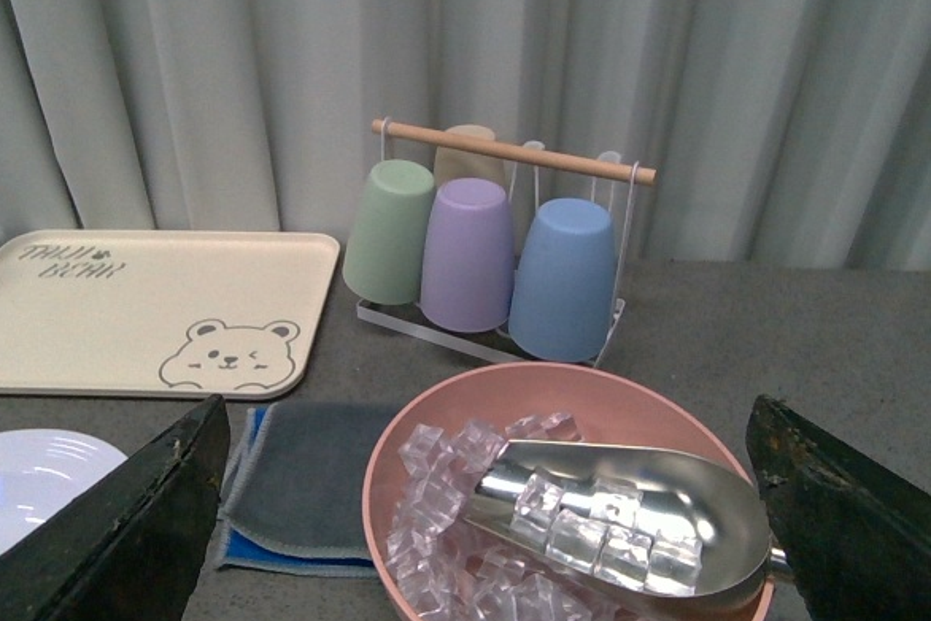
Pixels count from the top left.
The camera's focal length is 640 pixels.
lateral and vertical fingertip move to the metal scoop @ (663, 510):
Right: 11.1 cm, down: 19.1 cm.
L/R of the rack @ (509, 151) w.r.t. gripper:
Right.
the inverted green cup @ (390, 231) distance along gripper axis:
37.8 cm.
